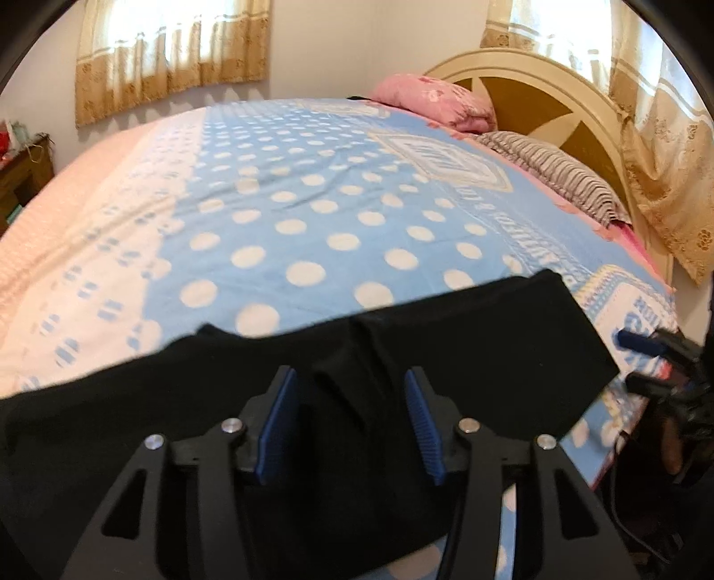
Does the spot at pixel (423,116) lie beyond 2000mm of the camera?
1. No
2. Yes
1
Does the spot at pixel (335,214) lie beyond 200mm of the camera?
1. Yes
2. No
1
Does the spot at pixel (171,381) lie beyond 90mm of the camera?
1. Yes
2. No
1
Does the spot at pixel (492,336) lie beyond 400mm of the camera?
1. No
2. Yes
1
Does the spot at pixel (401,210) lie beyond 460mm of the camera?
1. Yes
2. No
2
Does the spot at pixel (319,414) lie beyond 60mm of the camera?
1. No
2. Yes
2
